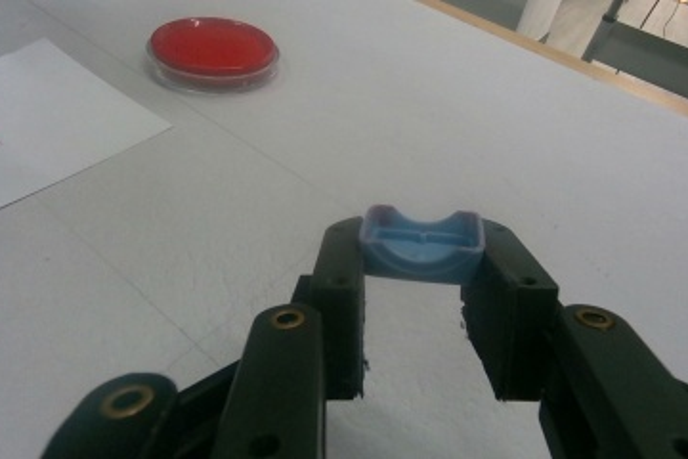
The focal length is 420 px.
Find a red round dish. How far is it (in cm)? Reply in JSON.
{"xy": [207, 46], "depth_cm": 26.1}
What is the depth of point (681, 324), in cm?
19.0
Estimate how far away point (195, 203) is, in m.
0.188
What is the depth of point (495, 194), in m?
0.231
